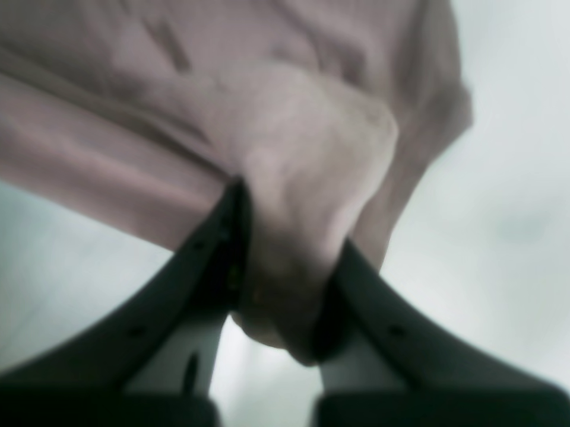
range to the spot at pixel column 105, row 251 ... 236 millimeters
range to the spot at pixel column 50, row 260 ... 239 millimeters
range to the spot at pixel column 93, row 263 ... 237 millimeters
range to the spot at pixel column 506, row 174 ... 209 millimeters
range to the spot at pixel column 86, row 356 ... 49 millimeters
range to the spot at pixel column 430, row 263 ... 211 millimeters
